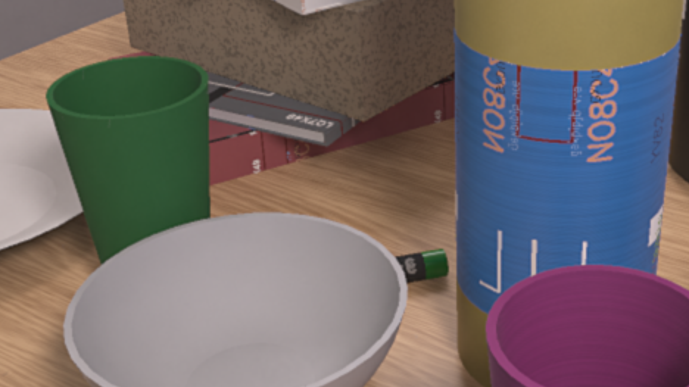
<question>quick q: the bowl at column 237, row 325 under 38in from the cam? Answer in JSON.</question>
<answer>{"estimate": true}</answer>
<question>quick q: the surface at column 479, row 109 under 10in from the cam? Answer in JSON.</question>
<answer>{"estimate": false}</answer>
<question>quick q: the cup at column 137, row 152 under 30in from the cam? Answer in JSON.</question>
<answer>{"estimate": true}</answer>
